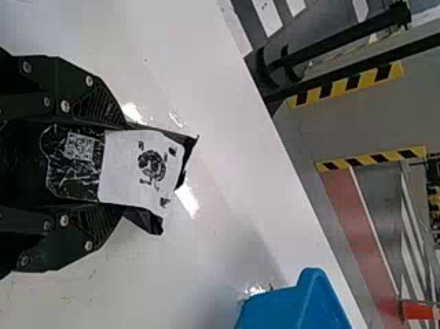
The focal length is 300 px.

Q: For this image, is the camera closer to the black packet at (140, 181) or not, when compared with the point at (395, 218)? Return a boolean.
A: True
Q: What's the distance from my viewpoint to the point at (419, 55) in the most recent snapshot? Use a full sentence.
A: The scene depth at the point at (419, 55) in the most recent snapshot is 178.8 cm.
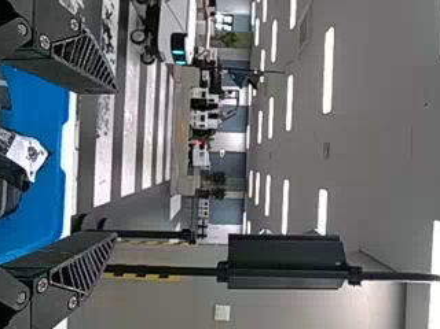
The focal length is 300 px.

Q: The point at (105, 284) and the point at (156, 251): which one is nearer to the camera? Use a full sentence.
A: Of the point at (105, 284) and the point at (156, 251), the lower depth value goes to the point at (105, 284).
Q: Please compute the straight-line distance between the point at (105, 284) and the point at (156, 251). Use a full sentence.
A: The segment joining the point at (105, 284) and the point at (156, 251) has a length of 57.7 cm.
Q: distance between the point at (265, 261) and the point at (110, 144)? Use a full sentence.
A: As the crow flies, the point at (265, 261) to the point at (110, 144) is 198.7 cm.
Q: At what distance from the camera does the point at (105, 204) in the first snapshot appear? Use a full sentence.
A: The point at (105, 204) in the first snapshot has a depth from the camera of 15.8 cm.
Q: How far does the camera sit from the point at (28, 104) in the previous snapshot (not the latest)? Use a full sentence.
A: The z-distance from the camera to the point at (28, 104) in the previous snapshot (not the latest) is 11.1 cm.
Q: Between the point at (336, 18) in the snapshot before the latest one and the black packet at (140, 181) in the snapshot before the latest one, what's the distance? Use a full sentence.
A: In the real scene, the point at (336, 18) in the snapshot before the latest one and the black packet at (140, 181) in the snapshot before the latest one are separated by 487.4 cm, point to point.
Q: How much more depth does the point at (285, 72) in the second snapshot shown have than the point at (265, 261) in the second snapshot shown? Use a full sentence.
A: The range offset of the point at (285, 72) in the second snapshot shown beyond the point at (265, 261) in the second snapshot shown is 540.6 cm.
